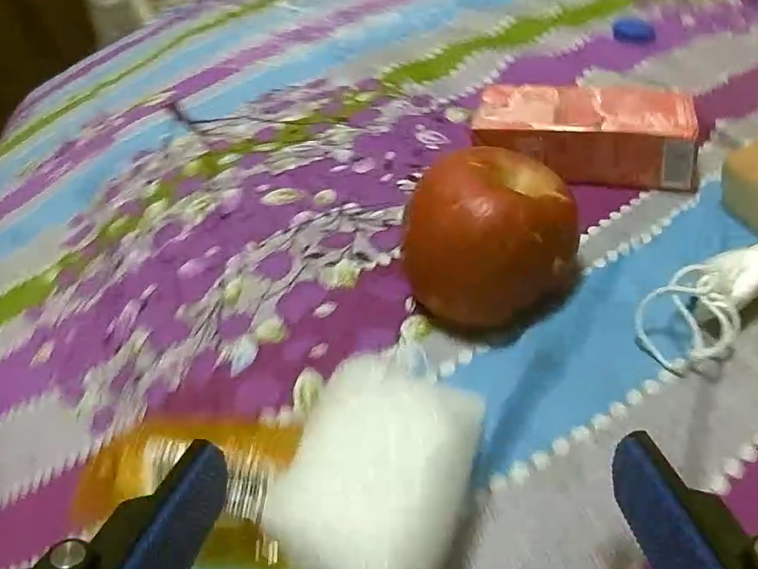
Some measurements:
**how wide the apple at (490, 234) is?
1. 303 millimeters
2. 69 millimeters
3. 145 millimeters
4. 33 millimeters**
2.

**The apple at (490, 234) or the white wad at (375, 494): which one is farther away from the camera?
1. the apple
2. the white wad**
1.

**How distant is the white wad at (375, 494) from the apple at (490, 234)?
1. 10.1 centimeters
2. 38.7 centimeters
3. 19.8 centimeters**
1.

